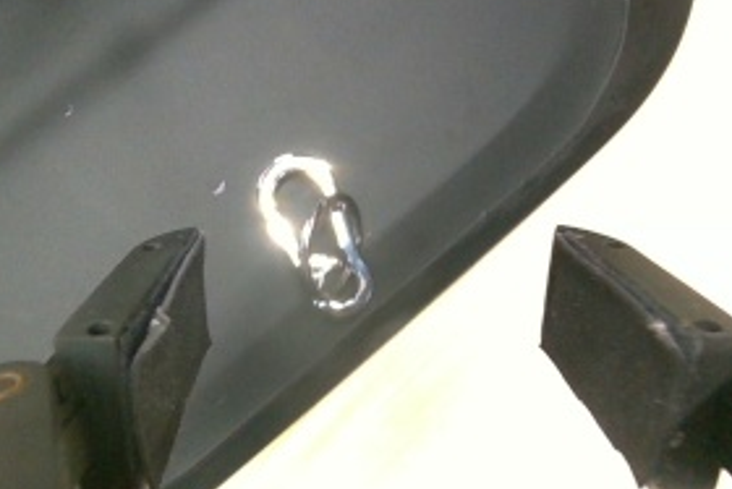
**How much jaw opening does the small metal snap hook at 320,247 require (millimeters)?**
roughly 24 mm

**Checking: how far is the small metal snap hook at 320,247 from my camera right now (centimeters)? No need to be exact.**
Close to 17 cm.

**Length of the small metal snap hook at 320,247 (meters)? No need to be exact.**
close to 0.05 m

